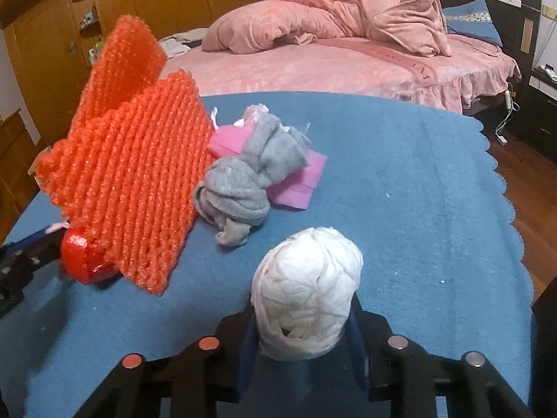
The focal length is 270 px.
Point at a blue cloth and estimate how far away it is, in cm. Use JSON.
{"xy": [410, 185], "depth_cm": 19.0}
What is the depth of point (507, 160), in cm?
104.2
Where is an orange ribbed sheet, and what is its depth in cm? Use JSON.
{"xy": [128, 165], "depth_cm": 12.8}
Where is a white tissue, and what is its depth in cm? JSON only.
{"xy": [305, 282], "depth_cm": 9.6}
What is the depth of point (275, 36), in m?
0.725
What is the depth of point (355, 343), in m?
0.085
